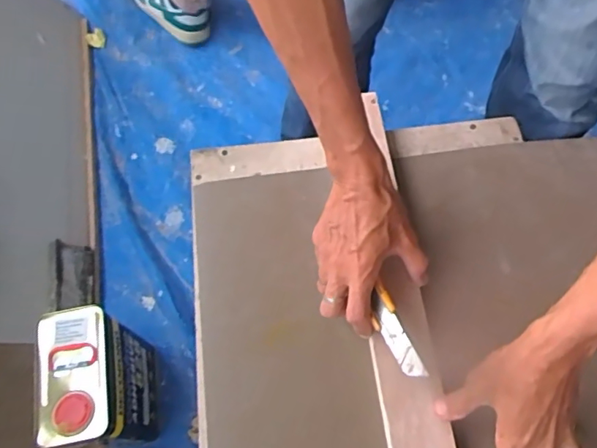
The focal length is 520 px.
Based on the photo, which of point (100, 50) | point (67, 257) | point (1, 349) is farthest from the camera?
point (100, 50)

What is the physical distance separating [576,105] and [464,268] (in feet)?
0.877

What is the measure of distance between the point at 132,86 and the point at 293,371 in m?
0.870

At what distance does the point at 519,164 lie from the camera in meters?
0.588

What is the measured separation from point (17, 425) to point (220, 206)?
0.522 meters

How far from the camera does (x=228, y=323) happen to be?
1.700 ft

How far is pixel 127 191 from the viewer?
1054mm

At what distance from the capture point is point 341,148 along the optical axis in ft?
1.450

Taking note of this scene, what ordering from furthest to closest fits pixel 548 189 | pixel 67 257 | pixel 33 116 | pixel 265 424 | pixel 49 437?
pixel 33 116, pixel 67 257, pixel 49 437, pixel 548 189, pixel 265 424

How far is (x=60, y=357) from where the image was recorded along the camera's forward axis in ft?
2.223

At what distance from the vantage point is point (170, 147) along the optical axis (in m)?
1.087

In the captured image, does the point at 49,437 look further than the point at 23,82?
No

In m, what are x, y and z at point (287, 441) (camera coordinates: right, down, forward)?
(-0.010, 0.205, 0.491)

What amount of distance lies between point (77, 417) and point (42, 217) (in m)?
0.432

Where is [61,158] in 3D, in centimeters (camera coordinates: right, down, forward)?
(-46.8, -13.0, 103.1)

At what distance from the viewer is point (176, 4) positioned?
1136mm

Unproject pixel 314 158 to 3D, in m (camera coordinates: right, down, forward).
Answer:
(0.019, -0.075, 0.592)

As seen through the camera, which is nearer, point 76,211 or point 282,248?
point 282,248

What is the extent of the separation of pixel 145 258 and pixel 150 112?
35.5 cm

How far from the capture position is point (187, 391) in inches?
35.36

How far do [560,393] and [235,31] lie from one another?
1.085 metres

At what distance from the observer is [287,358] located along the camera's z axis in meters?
0.520
